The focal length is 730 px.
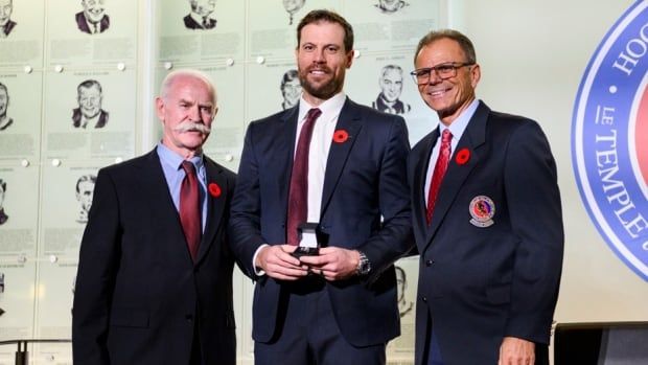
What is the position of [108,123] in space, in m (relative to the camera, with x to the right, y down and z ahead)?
(-1.44, -0.39, 4.89)

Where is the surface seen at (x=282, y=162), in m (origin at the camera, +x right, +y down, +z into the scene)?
(-0.15, -0.07, 2.60)

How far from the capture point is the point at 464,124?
8.23 ft

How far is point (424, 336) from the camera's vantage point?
2.41 m

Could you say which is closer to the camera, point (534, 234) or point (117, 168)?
point (534, 234)

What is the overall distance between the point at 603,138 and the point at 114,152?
9.94 ft

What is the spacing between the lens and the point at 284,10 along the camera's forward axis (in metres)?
4.71

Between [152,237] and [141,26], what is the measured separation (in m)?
2.64

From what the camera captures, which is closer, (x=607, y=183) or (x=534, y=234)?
(x=534, y=234)

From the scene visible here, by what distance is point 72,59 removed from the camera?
4.97 metres

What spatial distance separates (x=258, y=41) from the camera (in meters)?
4.74

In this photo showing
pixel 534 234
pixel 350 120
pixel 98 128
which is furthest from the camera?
pixel 98 128

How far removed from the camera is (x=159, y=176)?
2709mm

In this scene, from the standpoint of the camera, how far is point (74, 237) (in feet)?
16.0

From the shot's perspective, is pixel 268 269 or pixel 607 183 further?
pixel 607 183

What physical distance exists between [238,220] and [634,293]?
7.69 feet

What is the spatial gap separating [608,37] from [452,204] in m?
2.11

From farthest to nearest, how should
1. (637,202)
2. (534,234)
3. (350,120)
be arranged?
(637,202), (350,120), (534,234)

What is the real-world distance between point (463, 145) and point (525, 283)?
0.50m

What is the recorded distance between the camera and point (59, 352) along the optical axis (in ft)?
15.7

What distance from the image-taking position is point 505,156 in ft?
7.68

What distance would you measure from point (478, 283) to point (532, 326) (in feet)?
0.72

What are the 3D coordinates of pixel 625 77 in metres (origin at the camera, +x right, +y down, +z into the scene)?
(1.59, -0.55, 3.88)
